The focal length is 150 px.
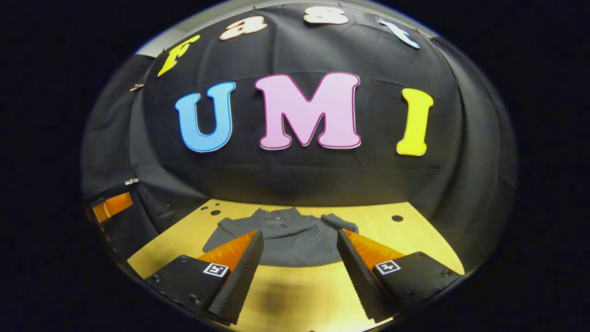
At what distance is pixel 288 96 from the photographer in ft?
1.531

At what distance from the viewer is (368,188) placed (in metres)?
0.609

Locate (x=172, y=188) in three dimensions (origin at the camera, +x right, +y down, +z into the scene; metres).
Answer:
(-0.800, 0.137, 0.697)

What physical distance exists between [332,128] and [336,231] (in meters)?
0.422

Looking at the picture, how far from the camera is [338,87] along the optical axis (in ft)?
1.439

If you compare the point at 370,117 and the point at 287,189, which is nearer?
the point at 370,117

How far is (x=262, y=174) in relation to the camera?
621 mm

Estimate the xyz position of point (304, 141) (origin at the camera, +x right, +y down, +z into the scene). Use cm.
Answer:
(3.2, -11.5, 52.0)

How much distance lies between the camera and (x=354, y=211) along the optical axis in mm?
639

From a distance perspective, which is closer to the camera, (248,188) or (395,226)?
(395,226)

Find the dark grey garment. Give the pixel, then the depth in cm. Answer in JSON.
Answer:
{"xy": [286, 242], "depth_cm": 45.1}

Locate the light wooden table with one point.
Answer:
[300,300]

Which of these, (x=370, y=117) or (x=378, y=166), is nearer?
(x=370, y=117)

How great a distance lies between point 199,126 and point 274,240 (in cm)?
60.8

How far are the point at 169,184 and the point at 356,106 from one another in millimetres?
1121

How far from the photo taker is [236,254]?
9.5cm

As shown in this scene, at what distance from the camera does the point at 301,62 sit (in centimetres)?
41.0

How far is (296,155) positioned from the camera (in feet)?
1.846

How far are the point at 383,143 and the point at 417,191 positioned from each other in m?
0.397
